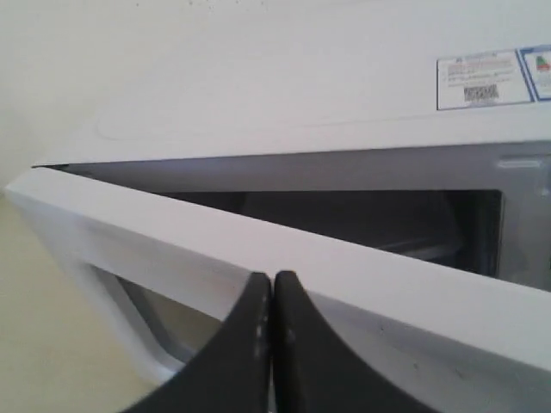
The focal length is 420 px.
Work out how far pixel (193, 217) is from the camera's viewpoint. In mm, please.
209 mm

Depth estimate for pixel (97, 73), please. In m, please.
0.628 m

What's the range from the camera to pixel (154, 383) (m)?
0.420 m

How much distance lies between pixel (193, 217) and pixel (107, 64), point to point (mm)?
490 mm

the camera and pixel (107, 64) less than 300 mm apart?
nope

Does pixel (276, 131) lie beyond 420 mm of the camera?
nope

